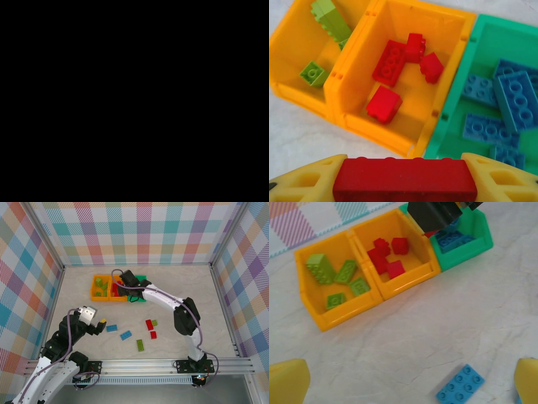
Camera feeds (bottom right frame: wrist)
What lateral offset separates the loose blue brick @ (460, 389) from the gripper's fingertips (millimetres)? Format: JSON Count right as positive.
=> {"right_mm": 66}
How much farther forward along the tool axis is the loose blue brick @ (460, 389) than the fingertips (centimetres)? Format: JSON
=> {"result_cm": 11.9}
